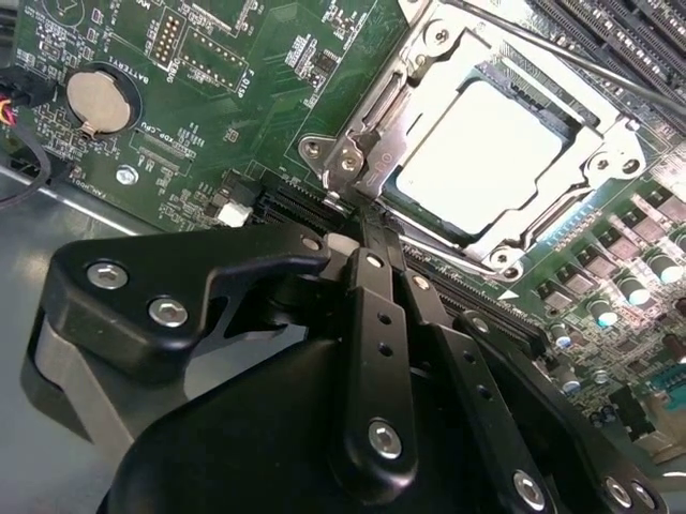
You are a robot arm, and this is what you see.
Prompt: what's the gap in depth from the spot at pixel (436, 423) to the spot at pixel (419, 90)
Response: 48 mm farther.

Prompt: Give me the depth of the spot at pixel (431, 96).
Response: It's 128 mm away.

Prompt: What's the camera's distance to the spot at pixel (298, 43)?
Response: It's about 128 mm away.

Prompt: How far does the spot at pixel (644, 226) sit from the spot at pixel (431, 96)?
Response: That's roughly 91 mm.

Prompt: What's the length of the vector from the spot at pixel (113, 299) to the spot at pixel (436, 423)?
Response: About 60 mm.

